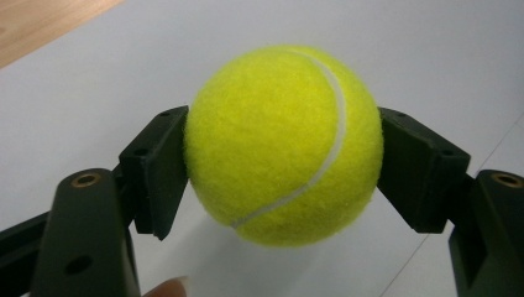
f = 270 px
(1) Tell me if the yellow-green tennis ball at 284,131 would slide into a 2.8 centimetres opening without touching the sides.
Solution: no
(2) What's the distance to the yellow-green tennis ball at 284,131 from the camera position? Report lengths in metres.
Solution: Roughly 0.078 metres.
